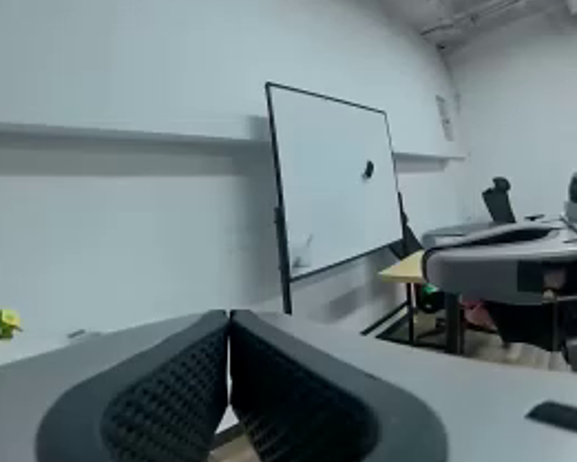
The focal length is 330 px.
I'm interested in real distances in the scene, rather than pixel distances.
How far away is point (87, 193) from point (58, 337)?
1.808 feet

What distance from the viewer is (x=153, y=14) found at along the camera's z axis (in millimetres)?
1145

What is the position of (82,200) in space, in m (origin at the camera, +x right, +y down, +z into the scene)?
(-0.769, -0.087, 1.111)

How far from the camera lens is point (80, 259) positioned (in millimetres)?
1115

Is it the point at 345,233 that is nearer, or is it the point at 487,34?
the point at 345,233

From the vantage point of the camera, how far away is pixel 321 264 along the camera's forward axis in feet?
5.34

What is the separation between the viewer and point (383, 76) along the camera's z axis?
8.843 ft

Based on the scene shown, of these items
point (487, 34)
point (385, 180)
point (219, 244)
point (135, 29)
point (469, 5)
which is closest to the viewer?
point (135, 29)

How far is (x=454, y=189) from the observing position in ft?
13.10

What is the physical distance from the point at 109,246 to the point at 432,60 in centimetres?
432.6

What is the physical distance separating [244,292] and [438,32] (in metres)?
4.16

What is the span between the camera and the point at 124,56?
106.1cm

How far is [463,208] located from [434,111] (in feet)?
4.38

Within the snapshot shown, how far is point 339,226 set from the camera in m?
1.75

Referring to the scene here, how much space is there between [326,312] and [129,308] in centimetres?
125.5

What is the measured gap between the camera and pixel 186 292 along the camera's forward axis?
145.1 cm

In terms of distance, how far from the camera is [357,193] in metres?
1.90

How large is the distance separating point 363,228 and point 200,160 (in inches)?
39.15

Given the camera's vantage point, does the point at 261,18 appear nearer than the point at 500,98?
Yes

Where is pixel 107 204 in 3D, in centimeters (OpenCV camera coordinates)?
(-70.1, -7.9, 118.2)

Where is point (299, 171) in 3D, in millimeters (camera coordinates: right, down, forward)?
(55, -273, 1543)

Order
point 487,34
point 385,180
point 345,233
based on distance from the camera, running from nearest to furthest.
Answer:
point 345,233 → point 385,180 → point 487,34

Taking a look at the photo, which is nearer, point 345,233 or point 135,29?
point 135,29
